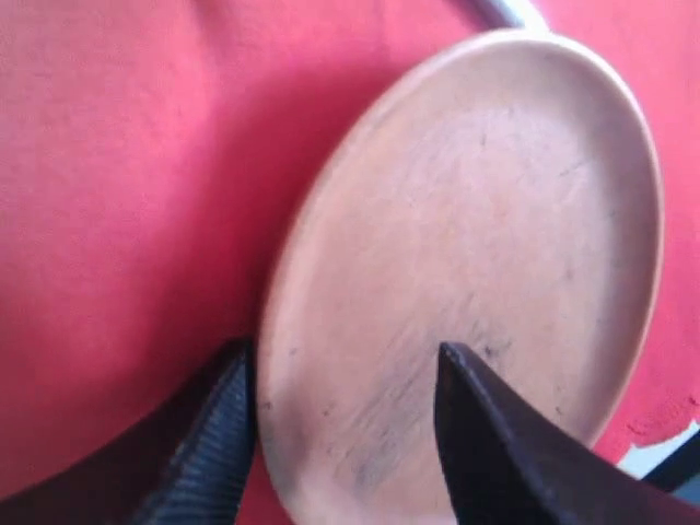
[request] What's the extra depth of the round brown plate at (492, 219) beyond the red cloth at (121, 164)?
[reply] 1.7 inches
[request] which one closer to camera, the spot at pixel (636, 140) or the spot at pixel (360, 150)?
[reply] the spot at pixel (360, 150)
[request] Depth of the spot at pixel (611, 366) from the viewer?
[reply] 7.2 inches
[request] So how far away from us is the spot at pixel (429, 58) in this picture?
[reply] 5.3 inches
